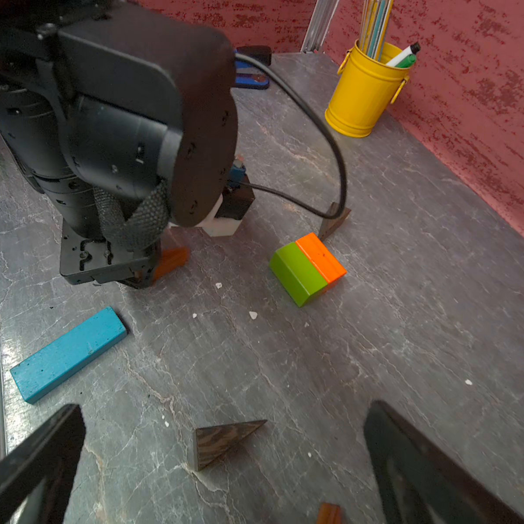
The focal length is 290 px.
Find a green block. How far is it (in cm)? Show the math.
Location: (302, 280)
Opposite edges: (279, 249), (314, 296)
Size in the image = √((314 − 279)² + (296 − 249)²) = 59 px
True size ≈ 6.1 cm
Depth = focal length × true size / size in the image = 290 × 6.1 / 59 = 30.0 cm
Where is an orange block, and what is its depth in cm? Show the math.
Location: (325, 263)
Opposite edges: (305, 235), (338, 279)
Size in the image = √((338 − 305)² + (279 − 235)²) = 55 px
True size ≈ 6.0 cm
Depth = focal length × true size / size in the image = 290 × 6.0 / 55 = 31.6 cm
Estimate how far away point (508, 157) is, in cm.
47.9
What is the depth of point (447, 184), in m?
0.504
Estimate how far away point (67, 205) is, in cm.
18.2
